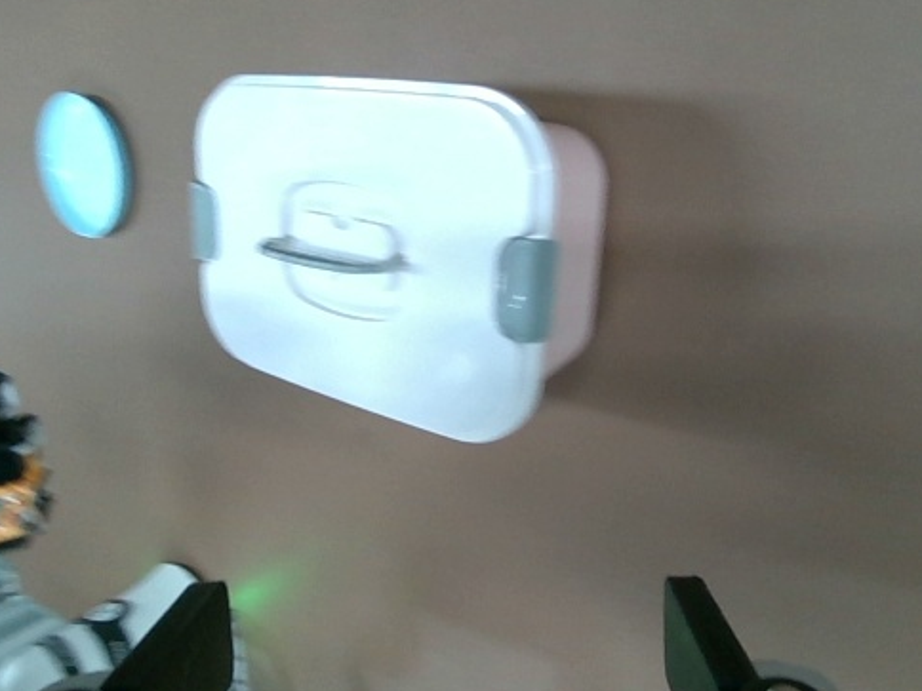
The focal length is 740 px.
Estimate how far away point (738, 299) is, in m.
0.539
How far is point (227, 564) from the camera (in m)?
0.995
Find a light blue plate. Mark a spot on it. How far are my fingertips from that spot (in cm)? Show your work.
Where the fingertips would meet: at (447, 593), depth ≈ 16.4 cm
Light blue plate: at (79, 139), depth ≈ 95.8 cm
Forward = object depth − fingertip depth = 95.8 − 16.4 = 79.4 cm
Right of the fingertips ≈ -53.5 cm
Down from the fingertips ≈ -30.2 cm
Distance = √(forward² + right² + down²) = √(79.4² + (-53.5)² + (-30.2)²) = 100.4 cm
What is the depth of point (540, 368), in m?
0.479
